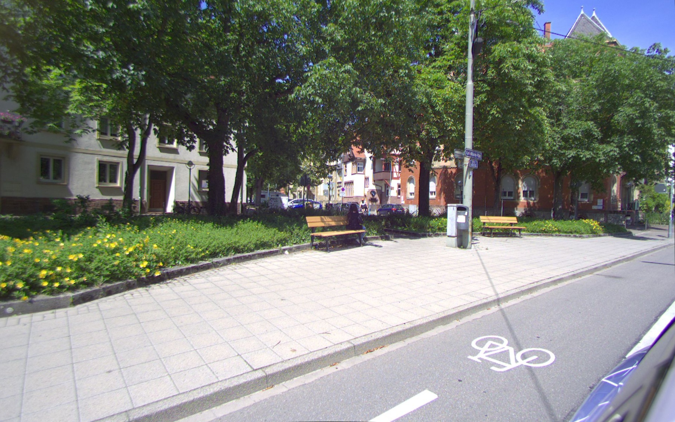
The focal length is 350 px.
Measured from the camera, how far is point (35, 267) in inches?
165

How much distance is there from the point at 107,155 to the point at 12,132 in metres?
5.01

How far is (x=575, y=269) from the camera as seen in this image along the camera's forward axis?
26.8 feet

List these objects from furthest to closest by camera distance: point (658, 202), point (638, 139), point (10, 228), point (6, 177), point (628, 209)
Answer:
1. point (658, 202)
2. point (628, 209)
3. point (6, 177)
4. point (638, 139)
5. point (10, 228)

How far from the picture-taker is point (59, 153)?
2096 centimetres

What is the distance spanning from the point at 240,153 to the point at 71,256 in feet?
85.9

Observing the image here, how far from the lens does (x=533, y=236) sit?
15140 mm

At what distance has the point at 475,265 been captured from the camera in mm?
7902

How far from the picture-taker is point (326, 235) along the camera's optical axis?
8.63 meters

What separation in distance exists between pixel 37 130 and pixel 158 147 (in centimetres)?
876

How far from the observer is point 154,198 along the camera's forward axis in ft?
85.5

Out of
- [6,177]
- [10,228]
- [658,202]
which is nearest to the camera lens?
[10,228]

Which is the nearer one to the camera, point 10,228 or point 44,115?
point 10,228

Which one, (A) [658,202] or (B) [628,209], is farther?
(A) [658,202]

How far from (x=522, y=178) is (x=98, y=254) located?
125 ft

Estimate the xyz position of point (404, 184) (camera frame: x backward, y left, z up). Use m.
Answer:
(-44.22, -9.03, 2.75)

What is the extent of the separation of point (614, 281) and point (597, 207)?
32.6 meters

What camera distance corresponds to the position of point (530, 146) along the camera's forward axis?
1574 cm

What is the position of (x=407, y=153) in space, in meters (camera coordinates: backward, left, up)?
(-18.65, -3.98, 2.77)

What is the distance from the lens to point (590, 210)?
3343cm

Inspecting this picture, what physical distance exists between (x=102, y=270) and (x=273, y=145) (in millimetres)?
12502

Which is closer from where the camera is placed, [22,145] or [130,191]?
[22,145]

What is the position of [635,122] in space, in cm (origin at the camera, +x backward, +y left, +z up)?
(-1747, -1512, 407)
